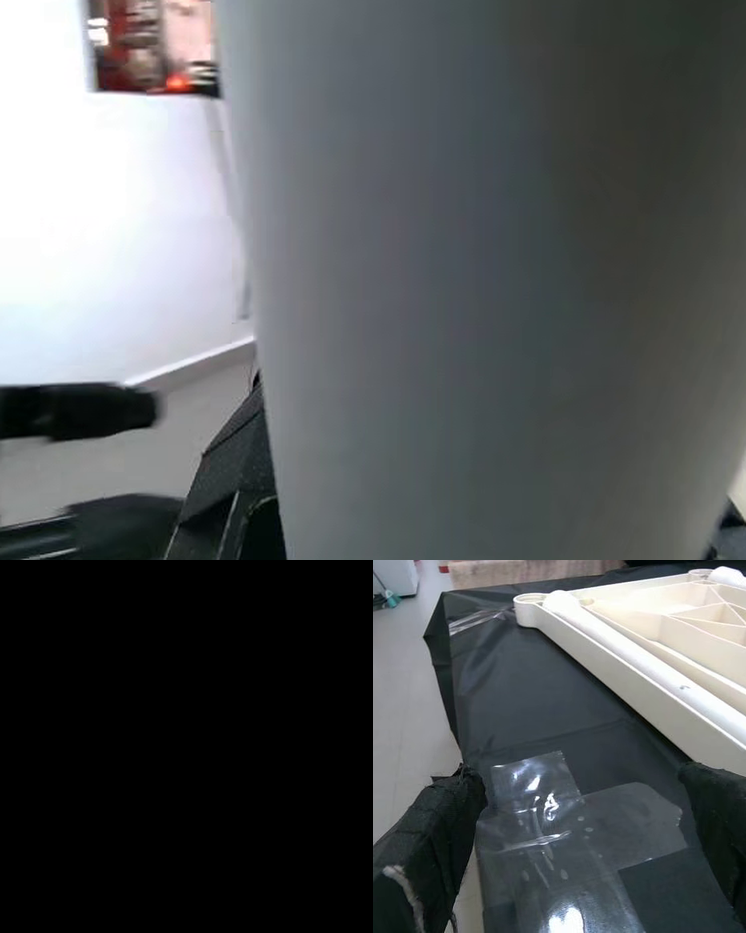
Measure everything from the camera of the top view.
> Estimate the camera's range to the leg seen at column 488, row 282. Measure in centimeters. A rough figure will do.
5 centimeters
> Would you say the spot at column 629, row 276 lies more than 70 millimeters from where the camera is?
no
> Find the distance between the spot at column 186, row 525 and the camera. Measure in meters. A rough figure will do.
0.07 meters
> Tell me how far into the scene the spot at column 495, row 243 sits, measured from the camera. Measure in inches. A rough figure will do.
2 inches
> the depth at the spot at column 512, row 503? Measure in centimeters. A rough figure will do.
6 centimeters
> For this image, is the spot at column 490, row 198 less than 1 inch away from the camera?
no
